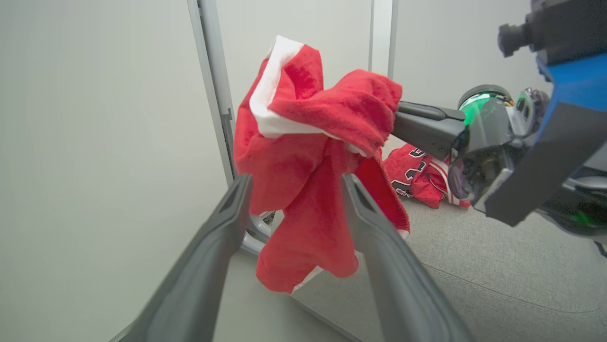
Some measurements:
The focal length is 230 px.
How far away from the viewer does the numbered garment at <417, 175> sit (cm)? approximately 41 centimetres
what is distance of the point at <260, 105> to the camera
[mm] approximately 127 millimetres
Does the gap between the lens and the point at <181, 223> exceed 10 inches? yes
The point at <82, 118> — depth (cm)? approximately 41 centimetres
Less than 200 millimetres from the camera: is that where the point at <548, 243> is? no
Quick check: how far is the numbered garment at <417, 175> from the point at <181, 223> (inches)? approximately 23 inches
